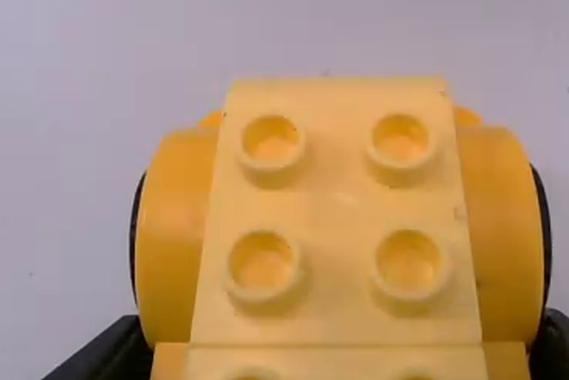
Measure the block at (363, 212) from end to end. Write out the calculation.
Real size ≈ 3.0 cm
Edge pixels: (206, 212), (465, 212)
Apparent size = 465 - 206 = 259 px
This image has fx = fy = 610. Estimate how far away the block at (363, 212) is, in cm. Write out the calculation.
Depth = focal length · real size / apparent size = 610 · 3.0 / 259 = 7.1 cm
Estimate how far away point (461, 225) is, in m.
0.070
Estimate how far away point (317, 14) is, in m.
0.149
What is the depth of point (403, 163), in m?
0.072
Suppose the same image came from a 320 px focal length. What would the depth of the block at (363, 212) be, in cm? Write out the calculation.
Depth = focal length · real size / apparent size = 320 · 3.0 / 259 = 3.7 cm
